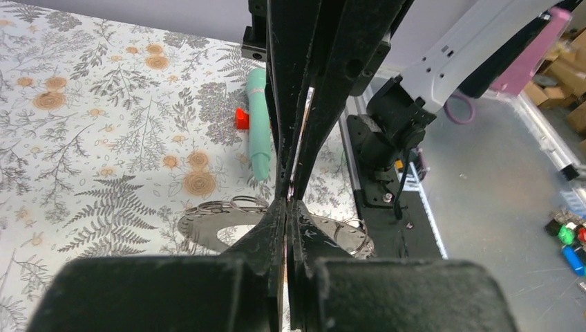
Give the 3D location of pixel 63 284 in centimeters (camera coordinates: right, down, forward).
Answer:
(-2.5, 1.2, 3.1)

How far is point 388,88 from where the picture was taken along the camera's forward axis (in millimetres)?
416

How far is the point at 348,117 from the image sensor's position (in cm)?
56.2

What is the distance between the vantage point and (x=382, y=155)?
0.48m

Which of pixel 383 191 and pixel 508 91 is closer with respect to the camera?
pixel 383 191

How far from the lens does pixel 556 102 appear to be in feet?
8.50

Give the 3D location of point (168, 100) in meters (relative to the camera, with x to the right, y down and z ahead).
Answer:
(-0.211, -0.115, 0.498)

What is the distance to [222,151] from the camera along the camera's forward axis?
0.46 meters

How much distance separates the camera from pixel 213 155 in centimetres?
45.3

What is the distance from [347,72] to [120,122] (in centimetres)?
43.4

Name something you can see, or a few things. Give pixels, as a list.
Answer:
- hoop [208, 227]

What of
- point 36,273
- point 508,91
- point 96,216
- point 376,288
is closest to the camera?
point 376,288

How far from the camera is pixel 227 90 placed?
548 mm

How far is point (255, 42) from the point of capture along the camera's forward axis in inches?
6.78

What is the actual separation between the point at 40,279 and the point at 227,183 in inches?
9.00

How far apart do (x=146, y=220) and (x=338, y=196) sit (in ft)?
0.89

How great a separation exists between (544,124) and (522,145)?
14.9 centimetres

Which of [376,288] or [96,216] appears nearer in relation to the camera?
[376,288]
